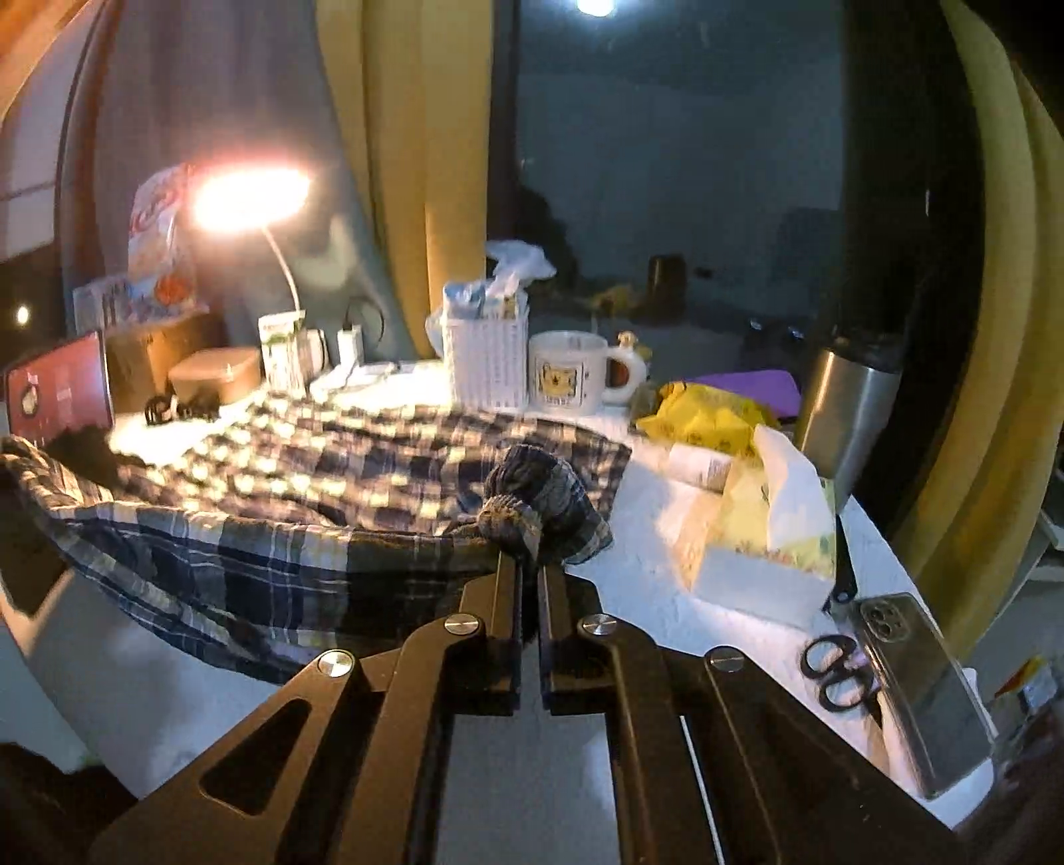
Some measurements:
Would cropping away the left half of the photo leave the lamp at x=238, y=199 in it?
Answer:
no
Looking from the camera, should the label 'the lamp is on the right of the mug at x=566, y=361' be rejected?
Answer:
yes
